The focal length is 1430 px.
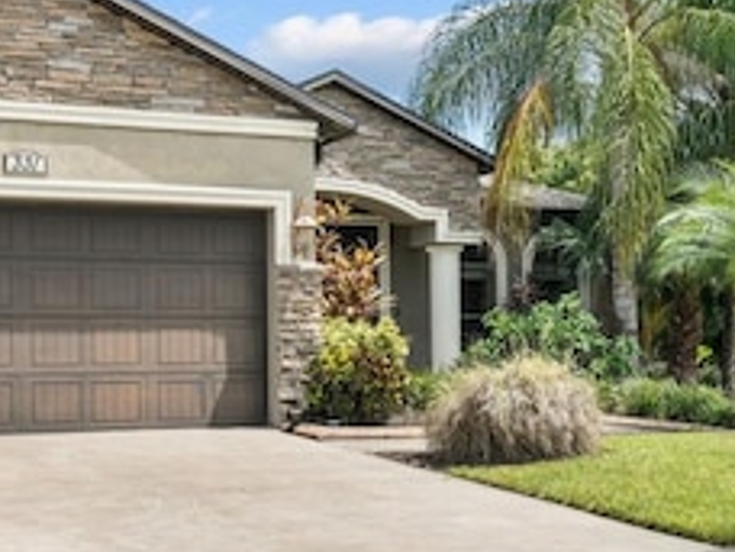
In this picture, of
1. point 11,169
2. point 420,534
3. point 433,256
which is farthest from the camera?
point 433,256

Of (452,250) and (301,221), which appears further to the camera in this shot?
(452,250)

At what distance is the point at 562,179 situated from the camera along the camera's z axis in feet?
95.7

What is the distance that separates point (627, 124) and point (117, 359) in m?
8.38

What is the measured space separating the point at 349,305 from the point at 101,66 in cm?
482

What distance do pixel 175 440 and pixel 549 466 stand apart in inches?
164

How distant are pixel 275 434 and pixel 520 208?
7.68 m

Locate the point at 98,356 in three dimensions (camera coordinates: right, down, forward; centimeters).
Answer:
(-296, 88, 1562)

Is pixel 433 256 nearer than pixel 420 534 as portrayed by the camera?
No

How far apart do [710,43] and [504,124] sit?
3248mm

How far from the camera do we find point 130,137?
51.0ft

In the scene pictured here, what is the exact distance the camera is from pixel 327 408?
1624cm

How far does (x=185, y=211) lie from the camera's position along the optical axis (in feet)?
52.9

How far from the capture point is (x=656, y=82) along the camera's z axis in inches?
808

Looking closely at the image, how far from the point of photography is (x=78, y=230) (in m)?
15.6

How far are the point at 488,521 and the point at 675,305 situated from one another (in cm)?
1355

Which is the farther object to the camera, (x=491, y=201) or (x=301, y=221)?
(x=491, y=201)

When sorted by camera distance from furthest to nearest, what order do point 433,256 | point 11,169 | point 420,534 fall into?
point 433,256
point 11,169
point 420,534

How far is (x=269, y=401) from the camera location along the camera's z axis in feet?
54.1

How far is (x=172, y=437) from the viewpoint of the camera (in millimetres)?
15265

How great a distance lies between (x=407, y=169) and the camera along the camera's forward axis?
2234 cm

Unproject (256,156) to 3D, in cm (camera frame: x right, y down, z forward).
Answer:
(-128, -137, 1630)

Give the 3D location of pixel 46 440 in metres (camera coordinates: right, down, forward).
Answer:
(-3.31, 1.70, 14.69)
